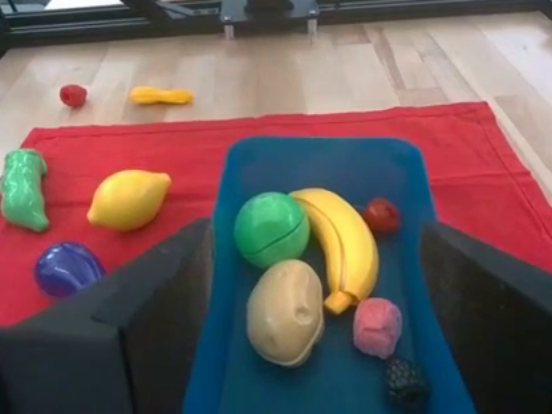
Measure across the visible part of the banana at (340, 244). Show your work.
Real size ≈ 8.0 cm
Endpoints: (323, 189), (358, 302)
Size in pixels = √((358 − 323)² + (302 − 189)²) = 118 px
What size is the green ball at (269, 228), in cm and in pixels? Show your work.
Real size ≈ 4.7 cm
Endpoints: (236, 239), (307, 217)
Size in pixels = √((307 − 236)² + (239 − 217)²) = 74 px
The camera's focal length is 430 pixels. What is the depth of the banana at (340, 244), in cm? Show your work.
Depth = focal length × real size ÷ size in pixels = 430 × 8.0 ÷ 118 = 29.2 cm
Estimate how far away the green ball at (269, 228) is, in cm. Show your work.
Depth = focal length × real size ÷ size in pixels = 430 × 4.7 ÷ 74 = 27.3 cm
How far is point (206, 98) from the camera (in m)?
0.448
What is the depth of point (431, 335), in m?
0.230
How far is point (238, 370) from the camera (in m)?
0.241
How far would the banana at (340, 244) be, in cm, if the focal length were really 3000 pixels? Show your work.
Depth = focal length × real size ÷ size in pixels = 3000 × 8.0 ÷ 118 = 203.4 cm
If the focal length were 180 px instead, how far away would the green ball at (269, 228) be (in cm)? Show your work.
Depth = focal length × real size ÷ size in pixels = 180 × 4.7 ÷ 74 = 11.4 cm
